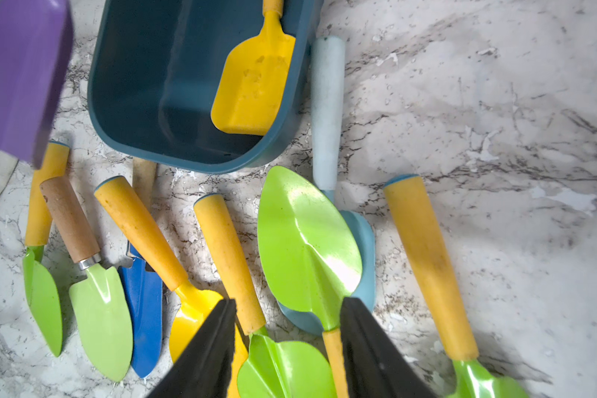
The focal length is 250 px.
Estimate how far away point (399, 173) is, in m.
0.185
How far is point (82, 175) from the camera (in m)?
0.276
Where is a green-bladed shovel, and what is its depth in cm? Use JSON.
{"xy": [98, 299], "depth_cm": 24.6}
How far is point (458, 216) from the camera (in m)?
0.172
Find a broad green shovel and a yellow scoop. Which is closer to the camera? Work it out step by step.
Broad green shovel: at (311, 261), depth ≈ 18.5 cm
Yellow scoop: at (251, 87), depth ≈ 21.2 cm
Depths: 18.5 < 21.2
Answer: broad green shovel
